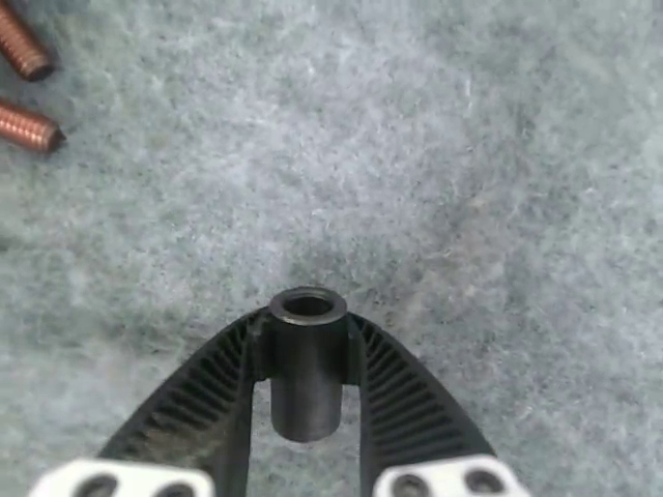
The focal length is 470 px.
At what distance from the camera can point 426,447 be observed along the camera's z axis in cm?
8.3

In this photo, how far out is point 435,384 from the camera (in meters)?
0.098

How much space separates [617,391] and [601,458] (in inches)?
0.86

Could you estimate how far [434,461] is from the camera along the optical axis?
8.0 centimetres

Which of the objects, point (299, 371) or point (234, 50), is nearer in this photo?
point (299, 371)

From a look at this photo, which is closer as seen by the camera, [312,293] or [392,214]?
[312,293]

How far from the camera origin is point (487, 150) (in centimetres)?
14.8

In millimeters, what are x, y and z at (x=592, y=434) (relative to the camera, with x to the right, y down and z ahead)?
(81, 60, 151)

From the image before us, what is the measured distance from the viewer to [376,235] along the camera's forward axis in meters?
0.145

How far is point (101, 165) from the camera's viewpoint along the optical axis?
13.5 centimetres

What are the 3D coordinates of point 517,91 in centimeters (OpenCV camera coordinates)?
(5.6, -5.0, 14.9)

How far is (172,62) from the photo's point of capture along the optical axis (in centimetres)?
13.7

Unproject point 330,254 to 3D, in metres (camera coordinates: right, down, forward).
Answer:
(-0.003, 0.002, 0.143)

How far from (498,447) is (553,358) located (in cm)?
3.3

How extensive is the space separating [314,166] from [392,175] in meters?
0.024

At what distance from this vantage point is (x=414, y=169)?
0.146 m

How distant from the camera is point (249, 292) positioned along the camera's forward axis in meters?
0.140

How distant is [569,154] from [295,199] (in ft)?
0.291

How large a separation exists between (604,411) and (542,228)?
63 millimetres

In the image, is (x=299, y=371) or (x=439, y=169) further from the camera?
(x=439, y=169)

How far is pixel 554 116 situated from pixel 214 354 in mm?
126
